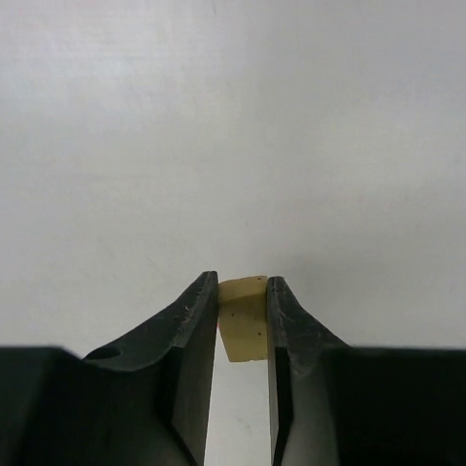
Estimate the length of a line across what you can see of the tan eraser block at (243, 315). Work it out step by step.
True size: about 3.2 cm
Opposite edges: (243, 278), (243, 361)
Apparent size = 361 - 278 = 83 px
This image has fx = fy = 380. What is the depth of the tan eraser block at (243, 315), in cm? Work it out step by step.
Distance = focal length * true size / apparent size = 380 * 3.2 / 83 = 14.7 cm
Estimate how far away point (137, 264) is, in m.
0.231
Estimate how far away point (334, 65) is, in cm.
20.8
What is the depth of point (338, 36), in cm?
20.5
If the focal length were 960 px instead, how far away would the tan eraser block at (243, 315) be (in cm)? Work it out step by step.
Distance = focal length * true size / apparent size = 960 * 3.2 / 83 = 37.0 cm
